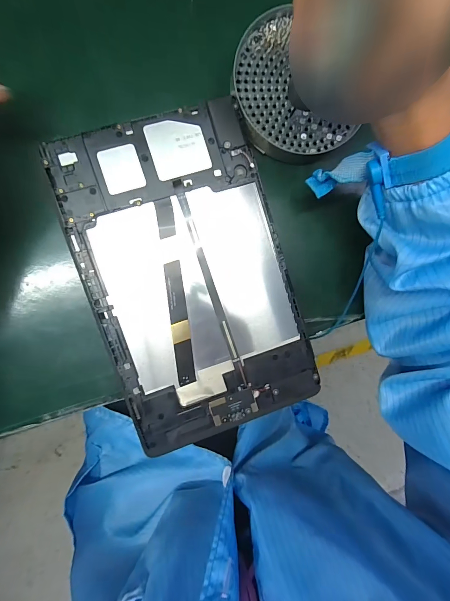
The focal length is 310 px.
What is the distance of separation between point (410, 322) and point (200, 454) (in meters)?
0.25

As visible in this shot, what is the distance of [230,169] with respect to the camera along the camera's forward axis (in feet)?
0.78

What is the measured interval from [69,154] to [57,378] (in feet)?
0.57

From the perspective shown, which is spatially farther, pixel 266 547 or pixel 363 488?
pixel 363 488

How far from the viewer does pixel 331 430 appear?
108.2 centimetres

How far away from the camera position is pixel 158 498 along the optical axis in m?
0.34

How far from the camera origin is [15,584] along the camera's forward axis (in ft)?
3.16

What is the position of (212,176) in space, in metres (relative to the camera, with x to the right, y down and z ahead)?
(-0.010, -0.096, 0.239)

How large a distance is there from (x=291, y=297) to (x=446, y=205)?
0.382 feet

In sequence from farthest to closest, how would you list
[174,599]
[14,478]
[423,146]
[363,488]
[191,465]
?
1. [14,478]
2. [191,465]
3. [363,488]
4. [174,599]
5. [423,146]

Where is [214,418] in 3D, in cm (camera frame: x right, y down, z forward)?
(-0.9, 9.4, 24.7)

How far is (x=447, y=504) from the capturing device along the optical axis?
23.6cm

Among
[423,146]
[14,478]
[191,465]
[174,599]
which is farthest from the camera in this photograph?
[14,478]

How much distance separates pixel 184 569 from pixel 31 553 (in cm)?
110.5

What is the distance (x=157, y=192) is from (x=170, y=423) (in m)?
0.18

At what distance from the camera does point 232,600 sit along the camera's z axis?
19.4 cm

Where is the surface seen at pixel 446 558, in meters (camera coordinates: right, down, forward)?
(0.143, 0.167, 0.199)

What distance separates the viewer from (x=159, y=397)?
0.24 metres

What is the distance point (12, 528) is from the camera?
96.3cm

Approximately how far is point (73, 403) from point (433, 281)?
28.7cm

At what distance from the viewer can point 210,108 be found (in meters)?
0.23

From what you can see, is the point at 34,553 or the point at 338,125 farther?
the point at 34,553

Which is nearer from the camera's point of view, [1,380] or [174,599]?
[174,599]
